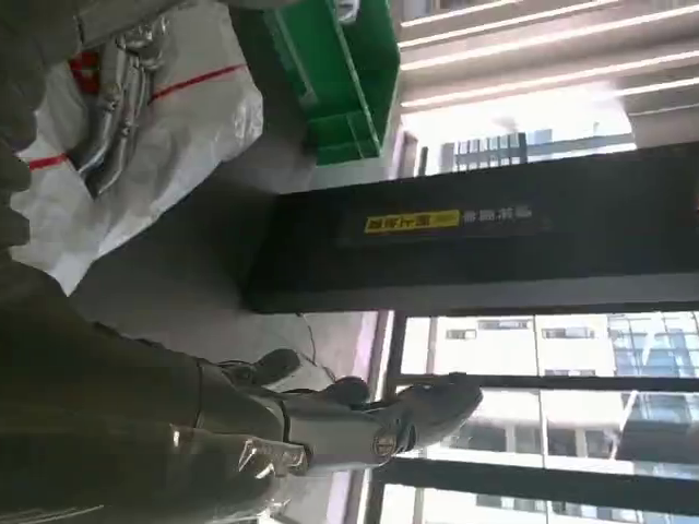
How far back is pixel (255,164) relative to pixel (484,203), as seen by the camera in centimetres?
roughly 6.3 cm
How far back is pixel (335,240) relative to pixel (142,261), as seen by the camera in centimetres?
roughly 11.9 cm
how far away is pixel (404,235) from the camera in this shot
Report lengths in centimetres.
roughly 42.0 cm
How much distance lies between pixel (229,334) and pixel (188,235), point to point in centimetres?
roughly 9.9 cm
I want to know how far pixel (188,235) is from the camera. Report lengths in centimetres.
roughly 37.3 cm
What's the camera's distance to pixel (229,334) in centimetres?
roughly 41.8 cm
